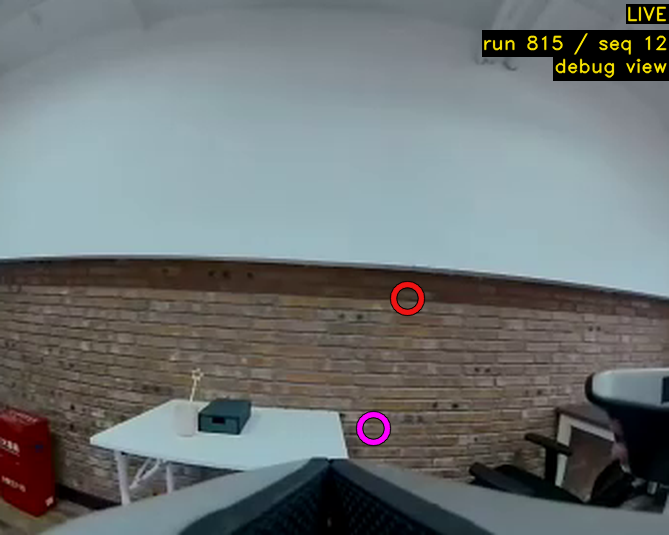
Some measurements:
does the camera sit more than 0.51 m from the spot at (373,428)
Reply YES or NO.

YES

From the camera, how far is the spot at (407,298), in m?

Approx. 1.38 m

